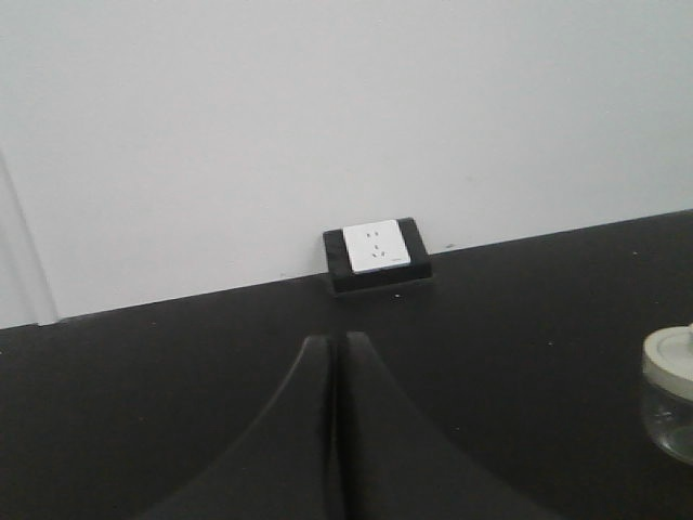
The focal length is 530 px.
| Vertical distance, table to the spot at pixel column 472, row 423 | 0 inches. |
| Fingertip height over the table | 10 inches. |
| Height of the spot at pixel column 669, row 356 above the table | 3 inches. |
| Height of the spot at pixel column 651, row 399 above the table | 2 inches. |
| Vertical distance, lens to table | 13 inches. |
